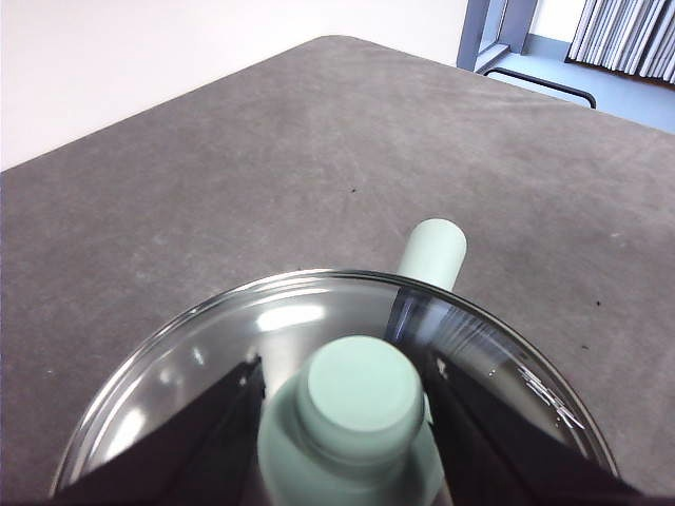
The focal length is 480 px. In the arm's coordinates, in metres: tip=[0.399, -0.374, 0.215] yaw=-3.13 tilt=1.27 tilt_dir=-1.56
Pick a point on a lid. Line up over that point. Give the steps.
Lid: pixel (280, 316)
Where the gripper would land: (349, 368)
Gap right in the image: about -0.026 m
Gap up in the image: about 0.048 m
Image right, in the arm's axes = (cos(yaw), sin(yaw)) = (cos(-3.13), sin(-3.13)) = (-1.000, -0.012)
Image up, in the arm's axes = (-sin(yaw), cos(yaw)) = (0.012, -1.000)
Move = gap right * image right + gap up * image up = -0.026 * (-1.000, -0.012) + 0.048 * (0.012, -1.000) = (0.027, -0.048) m
Goal = tip + move = (0.399, -0.374) + (0.027, -0.048) = (0.426, -0.422) m
Length of the move = sqrt(0.027^2 + (-0.048)^2) = 0.055 m
Already lined up (within 0.02 m)? 0.055 >= 0.02, so no
